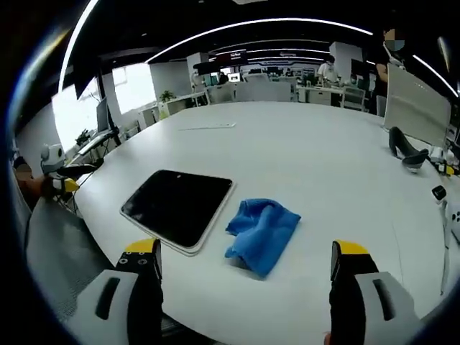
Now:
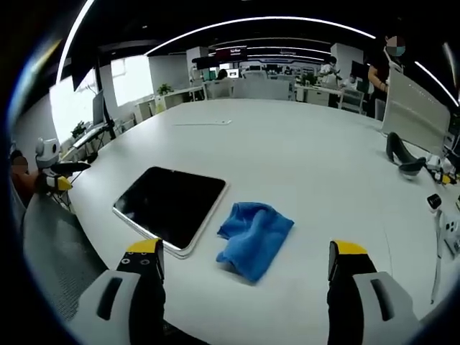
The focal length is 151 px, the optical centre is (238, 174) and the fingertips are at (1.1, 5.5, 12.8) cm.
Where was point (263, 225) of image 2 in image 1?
[271, 220]
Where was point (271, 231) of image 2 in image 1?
[278, 225]
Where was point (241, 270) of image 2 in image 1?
[251, 265]
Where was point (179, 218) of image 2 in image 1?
[187, 218]
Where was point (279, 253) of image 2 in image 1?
[287, 247]
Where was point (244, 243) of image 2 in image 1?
[253, 238]
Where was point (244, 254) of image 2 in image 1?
[252, 248]
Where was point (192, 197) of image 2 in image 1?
[200, 197]
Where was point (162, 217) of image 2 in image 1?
[170, 217]
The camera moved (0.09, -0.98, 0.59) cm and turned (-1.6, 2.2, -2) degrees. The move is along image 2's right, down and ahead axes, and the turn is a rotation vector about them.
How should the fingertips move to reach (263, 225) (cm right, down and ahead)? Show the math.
In image 1: (271, 220)
Lens distortion: small
Without the rotation = (271, 220) rotated by (1.6, -2.2, 2) degrees = (263, 216)
Disparity in y = 216 - 225 = -9 px, too small to triangulate
Estimated depth ≈ 19.0 cm
Right of the camera ≈ 3.4 cm
Down from the camera ≈ 6.8 cm
Offset = (right, down, depth) - fingertips = (3.4, 6.8, 19.0) - (1.1, 5.5, 12.8) = (2.3, 1.3, 6.2) cm
Between the fingers? no
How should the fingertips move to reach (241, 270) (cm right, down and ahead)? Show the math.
In image 1: (251, 265)
Lens distortion: too large to triangulate
Estimated depth ≈ 13.8 cm
Right of the camera ≈ 0.4 cm
Down from the camera ≈ 10.3 cm
Offset = (right, down, depth) - fingertips = (0.4, 10.3, 13.8) - (1.1, 5.5, 12.8) = (-0.7, 4.8, 1.0) cm
Between the fingers? no
